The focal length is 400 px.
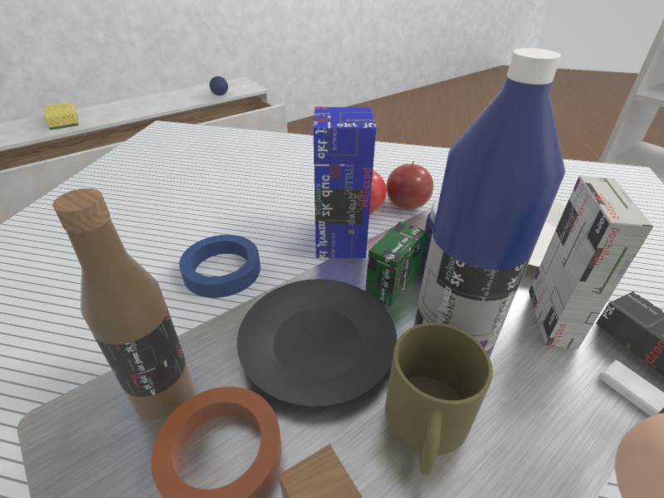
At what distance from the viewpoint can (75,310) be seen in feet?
1.658

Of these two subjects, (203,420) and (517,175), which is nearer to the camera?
(517,175)

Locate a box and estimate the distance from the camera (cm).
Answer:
(394, 262), 46.9 cm

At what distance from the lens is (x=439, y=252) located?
0.360 metres

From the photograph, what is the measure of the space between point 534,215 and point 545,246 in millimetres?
346

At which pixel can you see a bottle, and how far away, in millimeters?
(124, 310), 308 millimeters

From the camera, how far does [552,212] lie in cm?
66.4

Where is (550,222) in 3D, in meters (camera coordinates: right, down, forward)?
(0.355, -0.044, 0.655)

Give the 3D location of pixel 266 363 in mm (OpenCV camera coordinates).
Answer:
(-71, 123, 432)

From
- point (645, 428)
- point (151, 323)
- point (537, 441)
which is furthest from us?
point (537, 441)

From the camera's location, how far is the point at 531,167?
285 millimetres

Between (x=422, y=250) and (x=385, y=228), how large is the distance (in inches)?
4.98

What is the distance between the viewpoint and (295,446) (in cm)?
37.3

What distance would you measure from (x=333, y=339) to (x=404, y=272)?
0.404 feet

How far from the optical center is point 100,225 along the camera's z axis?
0.908 ft

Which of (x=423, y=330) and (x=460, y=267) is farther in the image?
(x=423, y=330)

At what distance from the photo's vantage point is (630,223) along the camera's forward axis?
14.09 inches

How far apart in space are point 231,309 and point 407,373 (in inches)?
9.02

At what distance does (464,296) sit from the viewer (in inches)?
14.20
